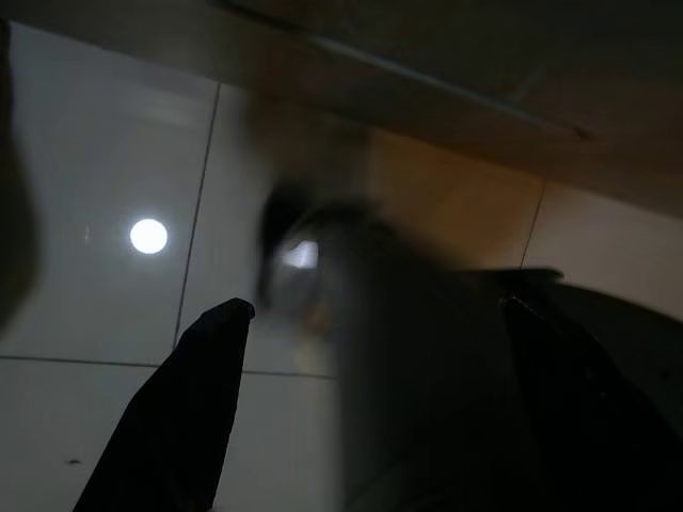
(1) I'm trying to figure out if the surface at (17, 44) or the surface at (148, 301) is closer to the camera. Which?
A: the surface at (148, 301) B: the surface at (17, 44)
Solution: B
(2) how far the surface at (143, 352) from the surface at (130, 298)
A: 0.7 inches B: 0.3 inches C: 1.4 inches D: 3.0 inches
Solution: D
(3) How far does the surface at (17, 44) sit from the surface at (148, 301)?
A: 21.1 inches B: 4.1 inches C: 7.1 inches D: 12.2 inches
Solution: D
